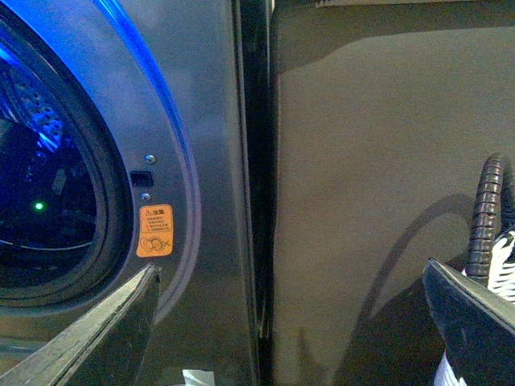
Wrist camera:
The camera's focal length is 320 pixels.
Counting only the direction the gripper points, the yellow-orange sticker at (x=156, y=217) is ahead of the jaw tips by 17.1 cm.
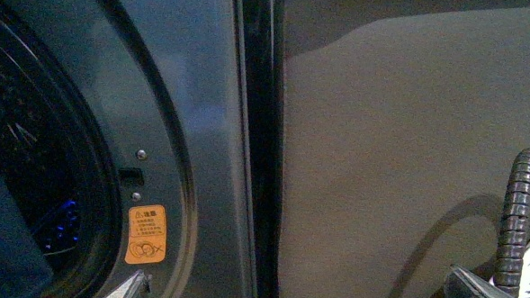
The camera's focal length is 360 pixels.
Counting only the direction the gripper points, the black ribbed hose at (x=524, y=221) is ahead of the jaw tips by 6.4 cm.
